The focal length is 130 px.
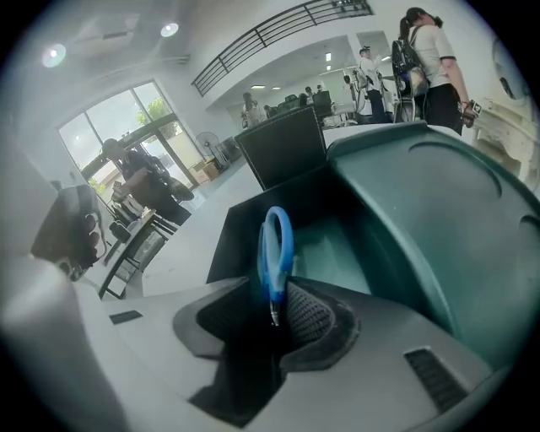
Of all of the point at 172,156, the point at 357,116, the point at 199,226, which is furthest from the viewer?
the point at 172,156

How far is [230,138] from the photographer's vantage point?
430.9cm

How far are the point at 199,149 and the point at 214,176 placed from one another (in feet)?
4.80

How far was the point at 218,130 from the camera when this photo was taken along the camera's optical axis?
4512mm

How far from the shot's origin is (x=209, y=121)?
412.9cm

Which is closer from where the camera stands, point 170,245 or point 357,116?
point 170,245

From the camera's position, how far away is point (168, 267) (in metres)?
0.22

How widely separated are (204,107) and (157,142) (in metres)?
2.30

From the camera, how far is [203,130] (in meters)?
4.00

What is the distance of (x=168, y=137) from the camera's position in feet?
10.64

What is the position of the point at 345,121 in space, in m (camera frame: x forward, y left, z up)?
(2.386, -1.907, 2.193)

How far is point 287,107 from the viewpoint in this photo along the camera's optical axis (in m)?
2.78

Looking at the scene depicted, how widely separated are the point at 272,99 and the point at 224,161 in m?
4.26

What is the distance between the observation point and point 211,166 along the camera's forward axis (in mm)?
3823

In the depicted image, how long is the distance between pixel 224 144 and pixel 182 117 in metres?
1.81

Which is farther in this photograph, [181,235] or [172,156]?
[172,156]

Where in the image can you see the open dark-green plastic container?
(346, 257)

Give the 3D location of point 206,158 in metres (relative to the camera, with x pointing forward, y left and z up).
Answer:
(4.393, 2.301, 2.093)
